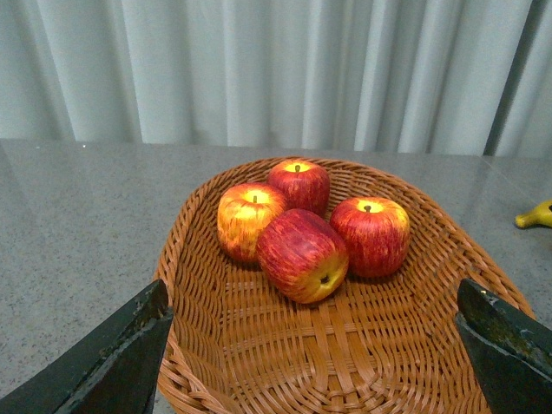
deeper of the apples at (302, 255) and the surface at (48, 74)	the surface at (48, 74)
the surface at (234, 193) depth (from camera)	31 cm
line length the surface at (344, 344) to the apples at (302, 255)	7 cm
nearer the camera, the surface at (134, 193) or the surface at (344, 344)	the surface at (344, 344)
